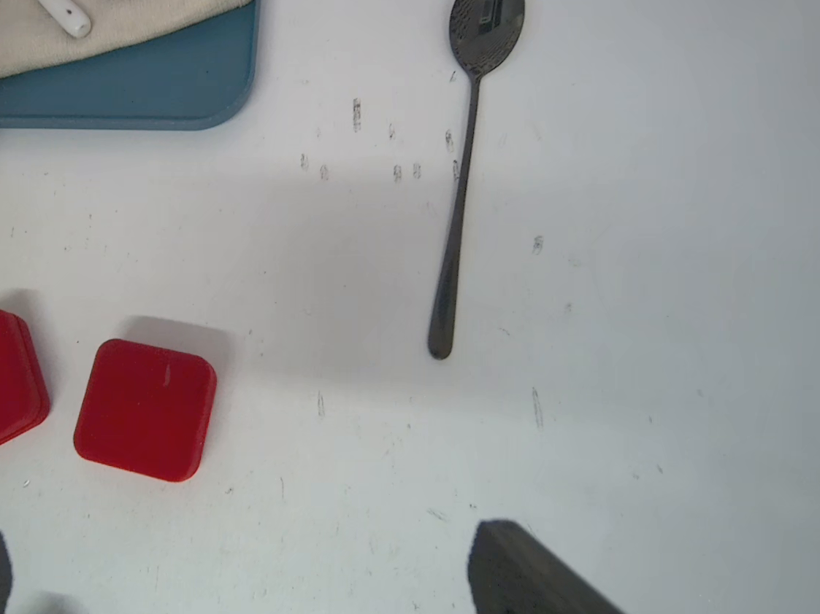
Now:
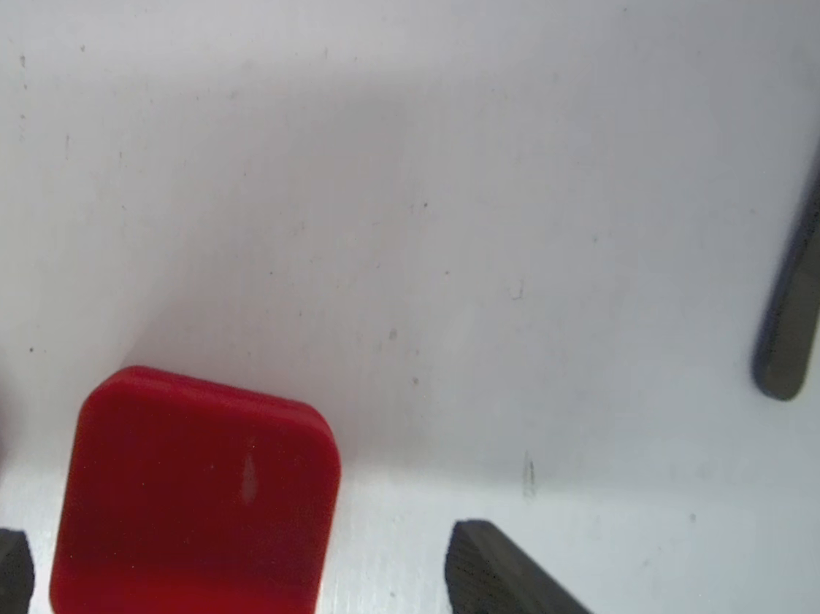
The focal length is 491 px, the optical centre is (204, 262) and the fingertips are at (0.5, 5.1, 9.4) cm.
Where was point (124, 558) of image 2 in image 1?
[108, 414]
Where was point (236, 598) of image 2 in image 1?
[159, 435]
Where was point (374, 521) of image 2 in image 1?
[241, 429]
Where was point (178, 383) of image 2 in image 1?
[140, 342]
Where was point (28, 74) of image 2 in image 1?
[92, 221]
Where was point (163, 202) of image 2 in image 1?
[144, 272]
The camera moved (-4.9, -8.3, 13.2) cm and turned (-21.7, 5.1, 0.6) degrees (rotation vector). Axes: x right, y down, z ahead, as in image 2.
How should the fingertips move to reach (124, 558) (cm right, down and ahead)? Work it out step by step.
Match in image 1: (108, 414)
Lens distortion: small
With the camera's turn undone = (108, 414) rotated by (21.7, -5.1, -0.6) degrees = (67, 226)
Parallax in y = 226 - 558 = -332 px
Pixels from centre = 226 - 262 = -36 px
Depth = (focal length * move down - pixels from centre * move ahead) / parallax = (491 * (-8.3) - (-36) * 13.2) / (-332) = (-4075.3 - (-475.2)) / (-332) = -3600.1 / (-332) = 10.8 cm
Right of the camera ≈ -1.8 cm
Down from the camera ≈ 6.1 cm
From the fingertips = (right, down, depth) - fingertips = (-1.8, 6.1, 10.8) - (0.5, 5.1, 9.4) = (-2.3, 1.0, 1.4) cm
Between the fingers? maybe
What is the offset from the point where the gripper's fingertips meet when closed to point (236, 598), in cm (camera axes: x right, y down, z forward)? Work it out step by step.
Match in image 1: (159, 435)
Lens distortion: small
With the camera's turn undone = (159, 435) rotated by (21.7, -5.1, -0.6) degrees = (119, 244)
Parallax in y = 244 - 598 = -354 px
Pixels from centre = 244 - 262 = -18 px
Depth = (focal length * move down - pixels from centre * move ahead) / parallax = (491 * (-8.3) - (-18) * 13.2) / (-354) = (-4075.3 - (-237.6)) / (-354) = -3837.7 / (-354) = 10.8 cm
Right of the camera ≈ 0.7 cm
Down from the camera ≈ 6.9 cm
From the fingertips = (right, down, depth) - fingertips = (0.7, 6.9, 10.8) - (0.5, 5.1, 9.4) = (0.2, 1.8, 1.4) cm
Between the fingers? no
